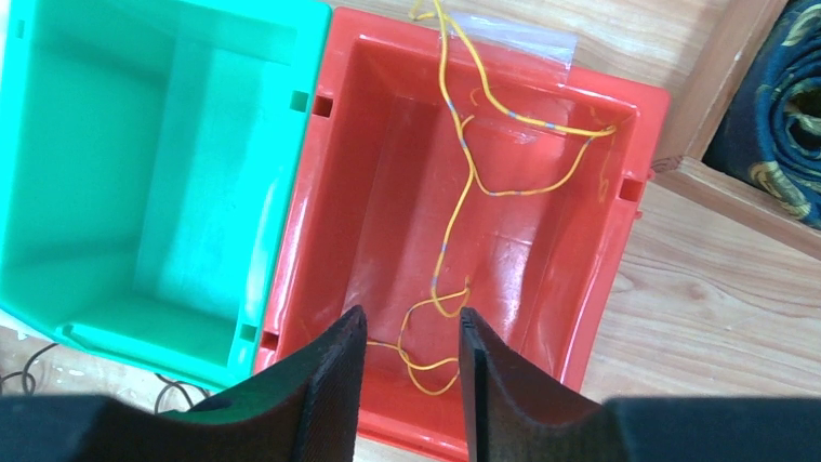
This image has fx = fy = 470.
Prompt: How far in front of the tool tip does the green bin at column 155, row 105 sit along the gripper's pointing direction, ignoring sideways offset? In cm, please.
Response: Estimated 13.5 cm.

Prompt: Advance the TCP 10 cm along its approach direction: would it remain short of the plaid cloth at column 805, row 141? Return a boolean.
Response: false

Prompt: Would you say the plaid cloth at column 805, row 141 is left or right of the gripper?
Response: Right, that's it.

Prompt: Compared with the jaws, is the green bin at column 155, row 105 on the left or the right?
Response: Should be left.

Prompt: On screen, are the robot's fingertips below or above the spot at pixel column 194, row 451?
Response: The robot's fingertips appear above the spot at pixel column 194, row 451 in the 2D image.

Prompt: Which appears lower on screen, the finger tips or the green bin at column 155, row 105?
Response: In the photo, the finger tips appear lower than the green bin at column 155, row 105.

